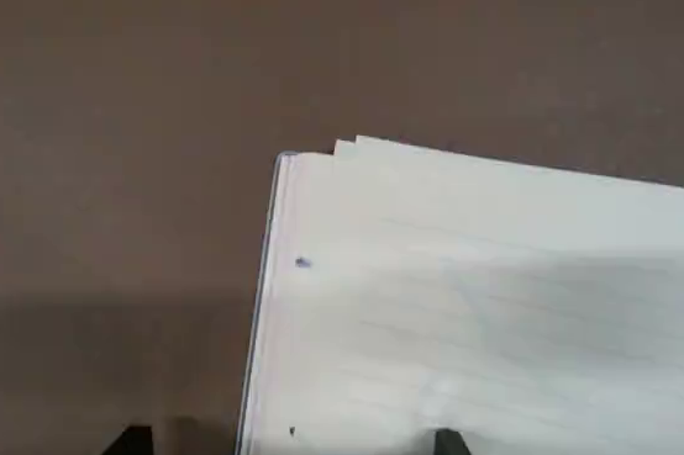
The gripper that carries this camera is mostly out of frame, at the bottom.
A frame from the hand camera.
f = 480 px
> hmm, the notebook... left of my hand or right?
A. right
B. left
A
